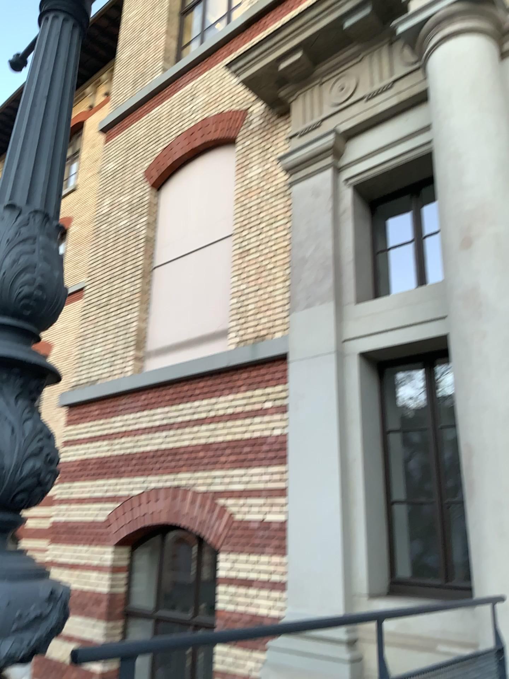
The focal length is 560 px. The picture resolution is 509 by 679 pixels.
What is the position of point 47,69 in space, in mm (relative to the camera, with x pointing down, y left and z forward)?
(-646, 505, 1386)

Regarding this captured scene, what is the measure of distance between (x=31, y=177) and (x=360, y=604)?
160 inches

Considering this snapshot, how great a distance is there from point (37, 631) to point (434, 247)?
4.50 m

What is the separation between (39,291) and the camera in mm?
1159

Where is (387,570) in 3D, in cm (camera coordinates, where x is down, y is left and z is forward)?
(192, -108, 455)

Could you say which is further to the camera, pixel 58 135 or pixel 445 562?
pixel 445 562

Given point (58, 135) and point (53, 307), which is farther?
point (58, 135)

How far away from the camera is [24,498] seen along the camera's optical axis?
1032mm

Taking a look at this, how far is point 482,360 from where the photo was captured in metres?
3.30

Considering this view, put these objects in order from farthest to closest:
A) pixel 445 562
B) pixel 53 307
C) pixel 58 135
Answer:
pixel 445 562 → pixel 58 135 → pixel 53 307

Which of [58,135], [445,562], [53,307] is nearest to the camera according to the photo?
[53,307]

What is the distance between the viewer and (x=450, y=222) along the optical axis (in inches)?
148

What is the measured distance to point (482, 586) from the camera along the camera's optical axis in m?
3.01

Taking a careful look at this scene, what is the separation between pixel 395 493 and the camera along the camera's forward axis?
4715 millimetres

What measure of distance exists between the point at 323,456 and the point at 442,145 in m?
2.61

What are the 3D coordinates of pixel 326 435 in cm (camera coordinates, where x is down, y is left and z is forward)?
(88, -62, 485)

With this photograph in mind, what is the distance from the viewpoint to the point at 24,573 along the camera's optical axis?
0.94m

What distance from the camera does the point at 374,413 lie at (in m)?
4.91

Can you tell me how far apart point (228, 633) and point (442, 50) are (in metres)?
4.30

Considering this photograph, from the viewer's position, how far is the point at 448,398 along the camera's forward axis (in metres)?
4.69

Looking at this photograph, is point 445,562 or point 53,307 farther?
point 445,562

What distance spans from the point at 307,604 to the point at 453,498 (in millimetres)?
1420

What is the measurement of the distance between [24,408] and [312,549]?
3.98 meters
